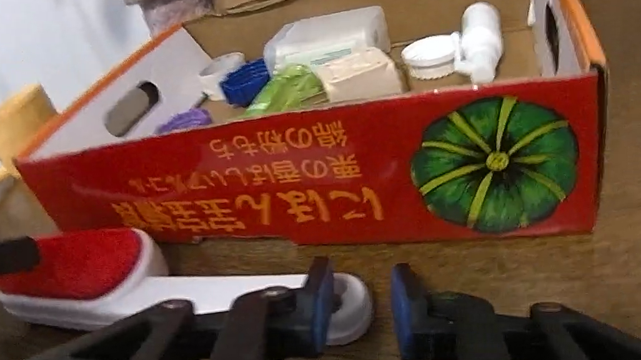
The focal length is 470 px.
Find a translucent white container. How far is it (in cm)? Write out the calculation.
Position in the image: (320, 39)
Edge pixels: (264, 49), (386, 28)
Span in pixels = sqrt((386 - 264)**2 + (49 - 28)**2) = 124 px
Real span ~ 9.5 cm
Distance from the camera = focal length * real span / span in pixels = 470 * 9.5 / 124 = 36.0 cm
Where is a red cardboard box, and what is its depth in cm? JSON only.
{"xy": [452, 157], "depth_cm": 15.9}
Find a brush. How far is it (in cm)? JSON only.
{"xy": [95, 279], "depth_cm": 18.7}
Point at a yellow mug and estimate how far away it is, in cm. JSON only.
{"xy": [22, 115], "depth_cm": 41.0}
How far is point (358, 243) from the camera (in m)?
0.20
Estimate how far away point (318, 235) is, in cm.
20.2
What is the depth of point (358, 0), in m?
0.36
